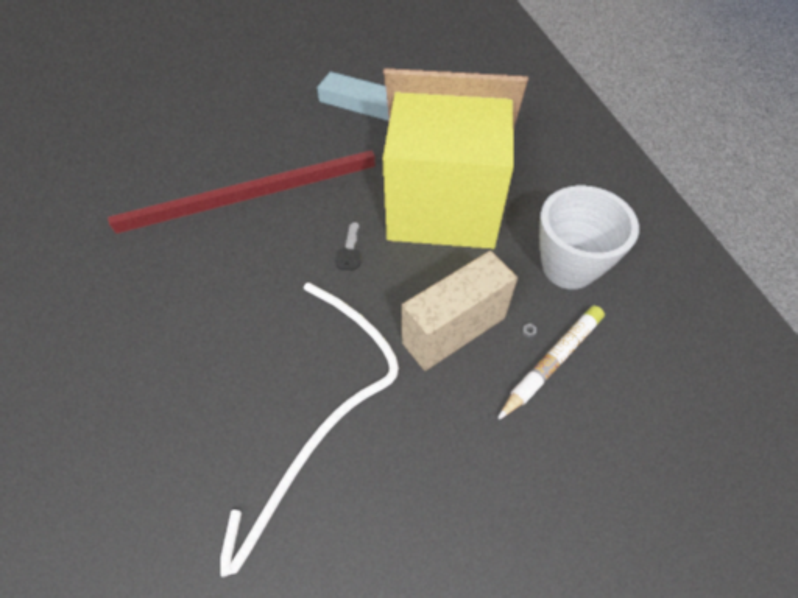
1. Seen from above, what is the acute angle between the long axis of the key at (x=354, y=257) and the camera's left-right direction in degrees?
84 degrees.
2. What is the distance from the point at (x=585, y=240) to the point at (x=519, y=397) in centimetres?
16.3 cm.
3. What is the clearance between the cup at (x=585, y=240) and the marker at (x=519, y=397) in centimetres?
2.1 cm.
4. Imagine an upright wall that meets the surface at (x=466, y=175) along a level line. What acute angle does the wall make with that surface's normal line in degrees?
90 degrees.
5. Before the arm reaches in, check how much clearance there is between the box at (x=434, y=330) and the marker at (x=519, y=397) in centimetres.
4.6 cm.
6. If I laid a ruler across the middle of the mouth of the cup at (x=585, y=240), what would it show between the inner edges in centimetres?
6.5 cm.
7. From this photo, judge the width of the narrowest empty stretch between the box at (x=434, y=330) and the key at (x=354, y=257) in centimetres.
8.5 cm.
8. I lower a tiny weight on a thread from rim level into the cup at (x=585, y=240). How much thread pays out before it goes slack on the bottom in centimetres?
6.2 cm.
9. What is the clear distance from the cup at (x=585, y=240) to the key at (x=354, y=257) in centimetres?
15.6 cm.
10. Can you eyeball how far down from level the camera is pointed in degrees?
57 degrees.
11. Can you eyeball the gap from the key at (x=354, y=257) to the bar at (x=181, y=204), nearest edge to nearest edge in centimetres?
6.7 cm.
